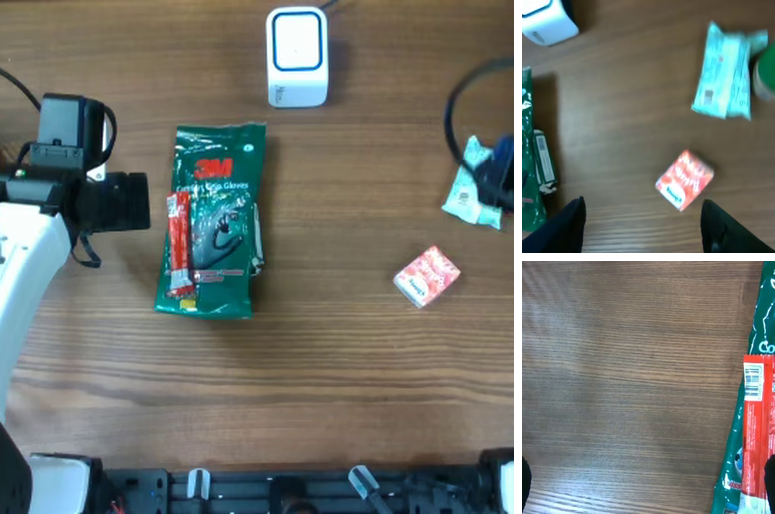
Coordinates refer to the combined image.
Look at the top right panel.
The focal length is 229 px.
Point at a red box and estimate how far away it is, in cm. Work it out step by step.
Position in the image: (685, 178)
Edges: (667, 199), (701, 161)
Apparent size = √((701 − 667)² + (199 − 161)²) = 51 px
Real size ≈ 7.5 cm
Depth = focal length × real size / apparent size = 229 × 7.5 / 51 = 33.7 cm
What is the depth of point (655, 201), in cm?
36.5
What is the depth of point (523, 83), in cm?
40.2
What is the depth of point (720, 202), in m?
0.34
